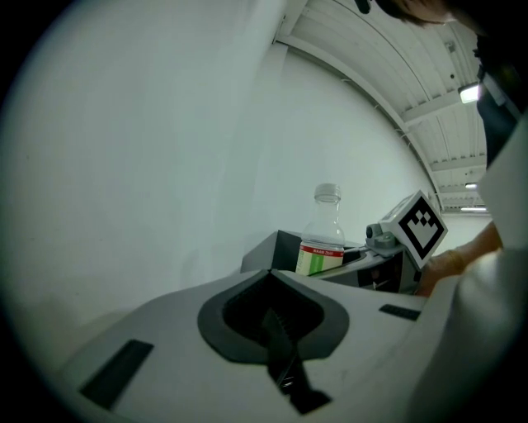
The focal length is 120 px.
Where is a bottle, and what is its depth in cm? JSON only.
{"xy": [323, 239], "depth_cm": 15.6}
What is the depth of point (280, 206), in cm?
67.0
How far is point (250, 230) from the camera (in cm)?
62.7
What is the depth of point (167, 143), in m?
0.43
